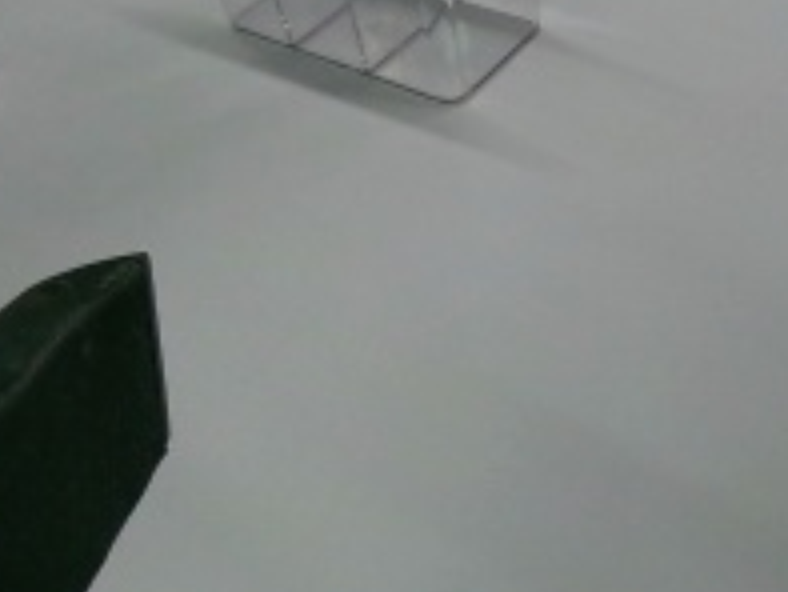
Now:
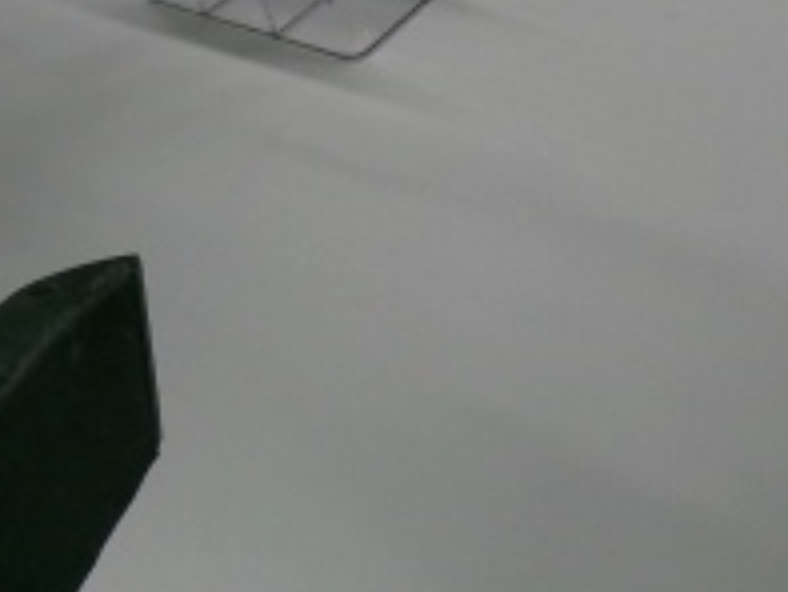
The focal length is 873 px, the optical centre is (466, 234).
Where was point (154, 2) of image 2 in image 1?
[240, 30]
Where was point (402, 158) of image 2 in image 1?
[507, 218]
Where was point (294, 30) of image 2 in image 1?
[388, 67]
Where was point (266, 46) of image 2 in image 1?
[359, 84]
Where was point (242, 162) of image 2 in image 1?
[336, 215]
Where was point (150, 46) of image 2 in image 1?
[236, 79]
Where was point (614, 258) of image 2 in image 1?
[745, 348]
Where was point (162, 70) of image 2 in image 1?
[249, 106]
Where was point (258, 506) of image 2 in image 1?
out of view
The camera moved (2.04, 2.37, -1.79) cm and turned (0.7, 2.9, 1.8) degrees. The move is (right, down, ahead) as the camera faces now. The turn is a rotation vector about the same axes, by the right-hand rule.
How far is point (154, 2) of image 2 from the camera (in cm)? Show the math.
Match in image 1: (240, 30)
Lens distortion: small
Without the rotation = (240, 30) rotated by (-0.7, -2.9, -1.8) degrees = (187, 46)
Parallax in y = 46 − 2 = 44 px
Pixels from centre = 46 − 234 = -188 px
Depth = (focal length × move down − pixels from centre × move ahead) ÷ parallax = (873 × 2.37 − (-188) × (-1.79)) ÷ 44 = (2069.01 − 336.52) ÷ 44 = 1732.49 ÷ 44 = 39.4 cm
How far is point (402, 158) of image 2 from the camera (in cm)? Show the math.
Match in image 1: (507, 218)
Lens distortion: small
Without the rotation = (507, 218) rotated by (-0.7, -2.9, -1.8) degrees = (462, 228)
Parallax in y = 228 − 158 = 70 px
Pixels from centre = 228 − 234 = -6 px
Depth = (focal length × move down − pixels from centre × move ahead) ÷ parallax = (873 × 2.37 − (-6) × (-1.79)) ÷ 70 = (2069.01 − 10.74) ÷ 70 = 2058.27 ÷ 70 = 29.4 cm
